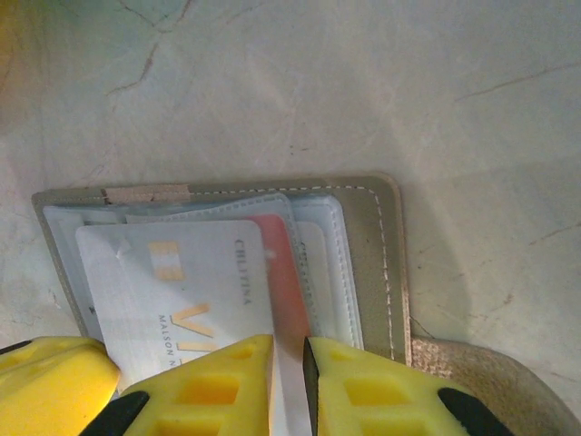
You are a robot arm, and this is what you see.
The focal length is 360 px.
If this photo were flipped left-to-right, on which side would the card holder at (386, 254) appear, right or left? Answer: left
Panning which way, left or right, would bring the card holder at (386, 254) through the centre of the view before it exits? Answer: right
